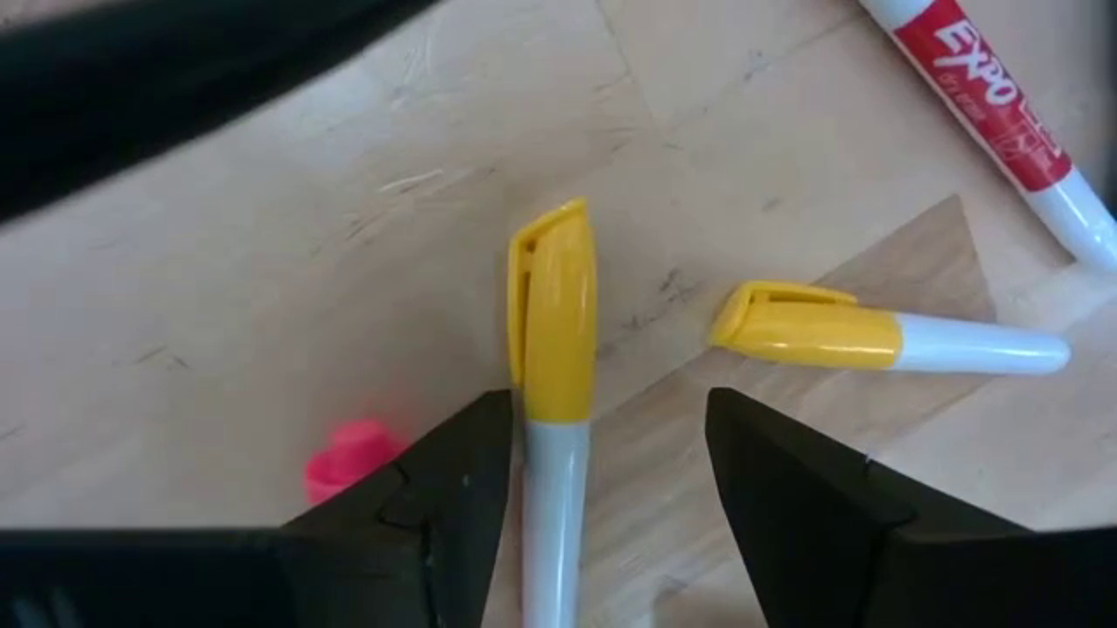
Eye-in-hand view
<question>With x increasing to the right across the image, is the x-coordinate of the yellow cap at pixel 796,323 greater than that of the white barrel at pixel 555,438?</question>
<answer>yes</answer>
<question>Suppose a detector swapped the horizontal pixel positions of the white barrel and the yellow cap at pixel 796,323, with x growing rightward. Would the x-value it gives the white barrel be too large or too small?</question>
<answer>too large</answer>
<question>If you index the photo as a matrix with rows counted from the top, does the white barrel sit in a later row than the yellow cap at pixel 796,323?</question>
<answer>yes</answer>
